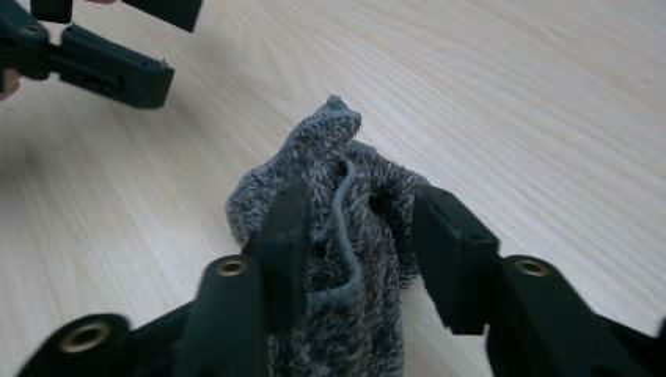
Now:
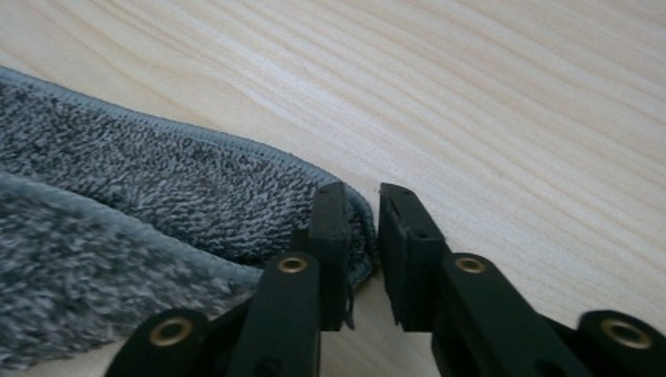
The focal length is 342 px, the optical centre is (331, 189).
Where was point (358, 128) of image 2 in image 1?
[576, 264]
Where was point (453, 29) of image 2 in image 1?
[652, 197]
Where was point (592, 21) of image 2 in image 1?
out of view
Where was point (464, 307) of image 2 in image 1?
on the gripper
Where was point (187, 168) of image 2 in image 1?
hidden
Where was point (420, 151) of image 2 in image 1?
[624, 293]
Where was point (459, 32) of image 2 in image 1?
[658, 200]
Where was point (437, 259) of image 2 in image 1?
on the gripper
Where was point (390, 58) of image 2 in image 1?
[599, 214]
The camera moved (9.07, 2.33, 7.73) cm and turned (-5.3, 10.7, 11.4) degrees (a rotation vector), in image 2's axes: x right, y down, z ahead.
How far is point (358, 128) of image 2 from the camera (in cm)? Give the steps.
Match in image 1: (576, 264)
Lens distortion: small
Corrected for the turn = (576, 264) rotated by (5.3, -10.7, -11.4) degrees = (494, 187)
Parallax in x = 494 - 358 = 136 px
Pixels from centre = 494 - 331 = 163 px
Depth = (focal length × move right - pixels from centre × move ahead) / parallax = (342 × 9.07 - 163 × 7.73) / 136 = (3101.94 - 1259.99) / 136 = 1841.95 / 136 = 13.5 cm
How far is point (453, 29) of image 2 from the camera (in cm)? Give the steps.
Match in image 1: (652, 197)
Lens distortion: small
Corrected for the turn = (652, 197) rotated by (5.3, -10.7, -11.4) degrees = (544, 117)
Parallax in x = 544 - 453 = 91 px
Pixels from centre = 544 - 331 = 213 px
Depth = (focal length × move right - pixels from centre × move ahead) / parallax = (342 × 9.07 - 213 × 7.73) / 91 = (3101.94 - 1646.49) / 91 = 1455.45 / 91 = 16.0 cm
